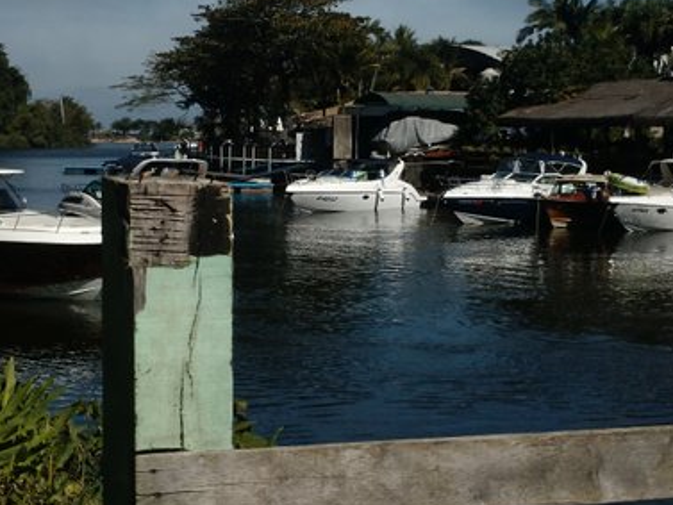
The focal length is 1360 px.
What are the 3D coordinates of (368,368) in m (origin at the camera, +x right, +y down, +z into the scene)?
(0.37, 1.34, 15.84)

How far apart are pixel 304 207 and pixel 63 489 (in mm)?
36650

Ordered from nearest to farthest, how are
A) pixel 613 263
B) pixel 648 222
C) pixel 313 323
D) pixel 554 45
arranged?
pixel 313 323 → pixel 613 263 → pixel 648 222 → pixel 554 45

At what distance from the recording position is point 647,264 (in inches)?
1106

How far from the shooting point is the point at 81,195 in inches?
1031

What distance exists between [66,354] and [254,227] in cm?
2025

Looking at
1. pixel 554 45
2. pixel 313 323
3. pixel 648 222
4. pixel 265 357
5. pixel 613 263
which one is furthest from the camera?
pixel 554 45

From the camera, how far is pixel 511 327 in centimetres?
1934

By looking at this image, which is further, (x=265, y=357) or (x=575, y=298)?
(x=575, y=298)

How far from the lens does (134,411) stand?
94.4 inches

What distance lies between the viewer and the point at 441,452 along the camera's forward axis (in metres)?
2.53

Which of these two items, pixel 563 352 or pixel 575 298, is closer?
pixel 563 352

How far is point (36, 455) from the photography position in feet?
20.0

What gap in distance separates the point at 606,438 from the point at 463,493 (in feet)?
0.97

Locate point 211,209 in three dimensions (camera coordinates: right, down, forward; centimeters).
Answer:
(-23, -8, 247)

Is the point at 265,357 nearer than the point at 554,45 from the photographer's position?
Yes

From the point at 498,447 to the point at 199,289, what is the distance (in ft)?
2.08

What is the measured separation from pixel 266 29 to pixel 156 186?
66310mm

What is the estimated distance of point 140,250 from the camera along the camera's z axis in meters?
2.42

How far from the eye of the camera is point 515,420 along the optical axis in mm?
12825

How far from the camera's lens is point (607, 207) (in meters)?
35.3

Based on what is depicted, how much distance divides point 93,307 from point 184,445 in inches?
738

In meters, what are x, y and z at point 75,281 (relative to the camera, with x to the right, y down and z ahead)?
(-4.03, 0.44, 21.17)
